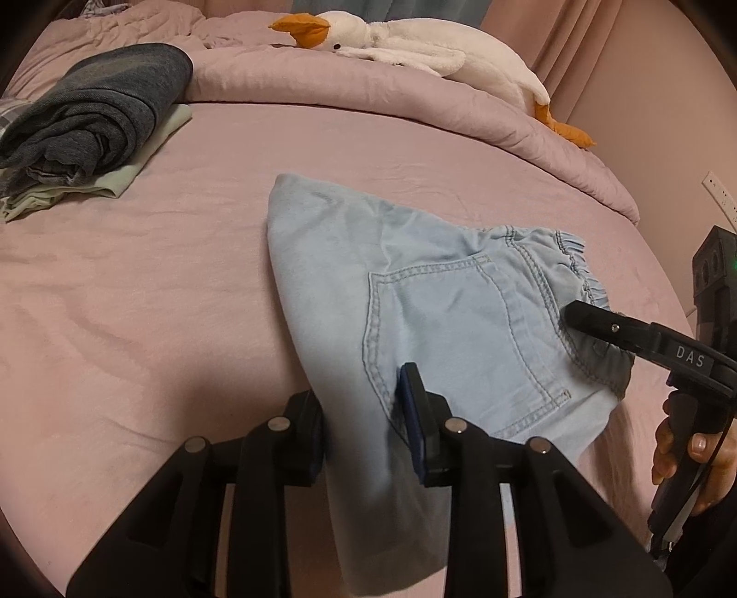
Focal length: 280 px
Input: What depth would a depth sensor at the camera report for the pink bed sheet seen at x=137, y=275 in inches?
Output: 5.2 inches
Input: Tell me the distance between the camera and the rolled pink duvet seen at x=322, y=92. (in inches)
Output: 12.1 inches
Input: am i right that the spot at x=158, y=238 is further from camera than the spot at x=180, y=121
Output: no
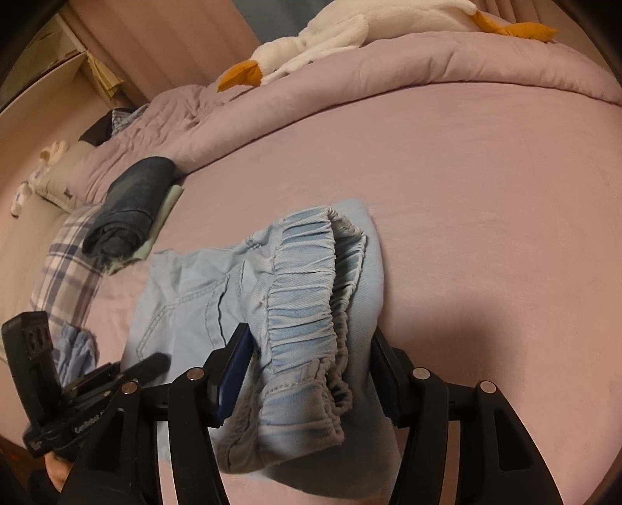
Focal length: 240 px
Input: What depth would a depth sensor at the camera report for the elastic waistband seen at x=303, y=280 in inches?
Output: 4.4 inches
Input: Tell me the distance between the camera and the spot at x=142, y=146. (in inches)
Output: 24.7 inches
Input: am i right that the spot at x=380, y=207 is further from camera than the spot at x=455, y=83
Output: no
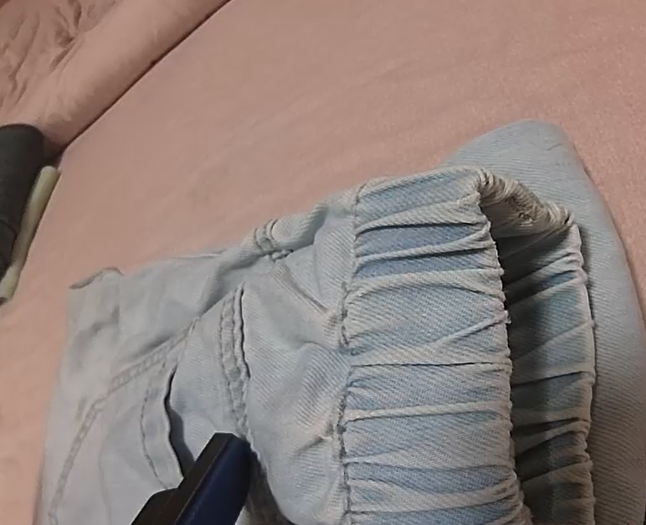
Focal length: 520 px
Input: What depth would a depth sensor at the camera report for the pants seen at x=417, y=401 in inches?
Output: 3.5 inches
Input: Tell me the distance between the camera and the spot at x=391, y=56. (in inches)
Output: 8.8 inches
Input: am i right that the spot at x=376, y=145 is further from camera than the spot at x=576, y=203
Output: yes
